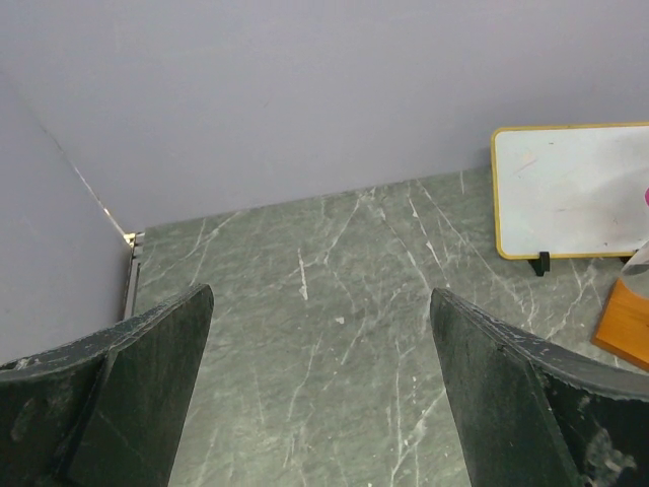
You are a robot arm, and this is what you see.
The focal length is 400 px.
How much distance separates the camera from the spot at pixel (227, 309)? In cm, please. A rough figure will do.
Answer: 63
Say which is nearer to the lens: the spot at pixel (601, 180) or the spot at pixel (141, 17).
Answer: spot at pixel (141, 17)
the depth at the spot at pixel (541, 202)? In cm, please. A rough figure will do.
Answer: 62
